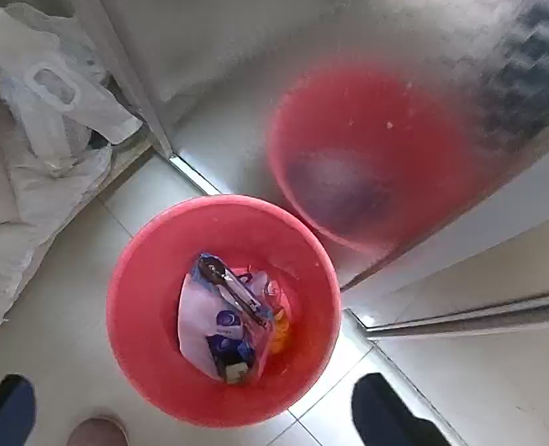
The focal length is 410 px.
[request] Let me know the depth of the spot at (351, 124). Give it in m. Leave out the unit.
[reply] 0.202
[request] Let me know the depth of the spot at (129, 369). Give it in m. Leave out the unit.
[reply] 0.330
[request] Let me know the depth of the spot at (96, 15). Give it in m. Leave out the unit.
[reply] 0.291
[request] Let me know the depth of the spot at (419, 298). Give it in m. Leave out the unit.
[reply] 0.304
[request] Let me know the depth of the spot at (208, 225). Give it in m. Leave out the unit.
[reply] 0.411
